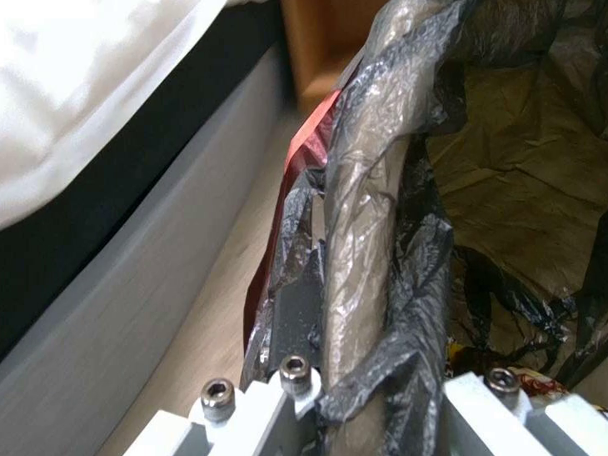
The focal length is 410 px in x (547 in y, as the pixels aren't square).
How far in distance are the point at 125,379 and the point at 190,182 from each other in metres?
0.225

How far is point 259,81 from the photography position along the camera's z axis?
2.641ft

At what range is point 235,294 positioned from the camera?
679 mm

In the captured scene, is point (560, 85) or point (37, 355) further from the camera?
point (37, 355)

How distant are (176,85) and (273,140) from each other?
0.315m

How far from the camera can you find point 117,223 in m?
0.529

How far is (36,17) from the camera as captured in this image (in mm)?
384

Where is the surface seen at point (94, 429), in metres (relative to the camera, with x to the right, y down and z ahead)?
(-0.271, 0.195, 0.524)

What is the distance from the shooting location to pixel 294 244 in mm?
135

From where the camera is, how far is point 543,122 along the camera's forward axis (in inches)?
7.77

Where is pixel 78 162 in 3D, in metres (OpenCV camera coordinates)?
(-0.230, -0.049, 0.419)

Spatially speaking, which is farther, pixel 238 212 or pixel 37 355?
pixel 238 212

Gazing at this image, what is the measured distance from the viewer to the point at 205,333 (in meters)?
0.637

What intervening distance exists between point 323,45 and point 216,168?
611 mm

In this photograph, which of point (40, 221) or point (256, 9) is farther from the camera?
point (256, 9)

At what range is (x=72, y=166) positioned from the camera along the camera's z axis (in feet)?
1.352

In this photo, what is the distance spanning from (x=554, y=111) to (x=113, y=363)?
0.534 metres
